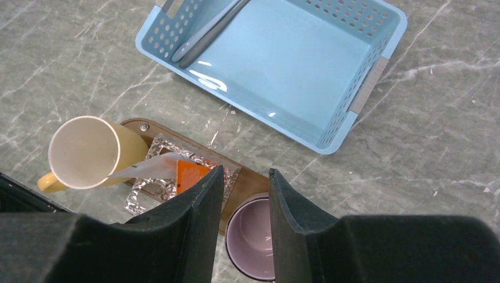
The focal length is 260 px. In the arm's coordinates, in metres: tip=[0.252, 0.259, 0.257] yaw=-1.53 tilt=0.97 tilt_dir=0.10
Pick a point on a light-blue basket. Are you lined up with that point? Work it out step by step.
Light-blue basket: pixel (292, 64)
Going straight down, the gripper lands at: (264, 168)
Offset right in the picture ≈ 0.045 m
Offset up in the picture ≈ 0.163 m
Picture right, in the arm's axes = (cos(yaw), sin(yaw)) = (cos(-1.53), sin(-1.53)) = (0.041, -0.999)
Picture up, in the arm's axes = (-sin(yaw), cos(yaw)) = (0.999, 0.041)
Move = offset right * picture right + offset up * picture up = 0.045 * (0.041, -0.999) + 0.163 * (0.999, 0.041) = (0.165, -0.038) m
Target = tip + move = (0.252, 0.259) + (0.165, -0.038) = (0.417, 0.221) m
Distance to move = sqrt(0.165^2 + (-0.038)^2) = 0.169 m
Lined up (within 0.02 m)? 0.169 >= 0.02, so no
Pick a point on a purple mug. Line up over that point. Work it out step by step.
Purple mug: pixel (249, 241)
Going straight down, the gripper lands at: (264, 168)
Offset right in the picture ≈ -0.019 m
Offset up in the picture ≈ -0.100 m
Picture right, in the arm's axes = (cos(yaw), sin(yaw)) = (cos(-1.53), sin(-1.53)) = (0.041, -0.999)
Picture up, in the arm's axes = (-sin(yaw), cos(yaw)) = (0.999, 0.041)
Move = offset right * picture right + offset up * picture up = -0.019 * (0.041, -0.999) + (-0.100) * (0.999, 0.041) = (-0.101, 0.015) m
Target = tip + move = (0.252, 0.259) + (-0.101, 0.015) = (0.151, 0.274) m
Distance to move = sqrt((-0.101)^2 + 0.015^2) = 0.102 m
Lined up already (within 0.02 m)? 0.102 >= 0.02, so no
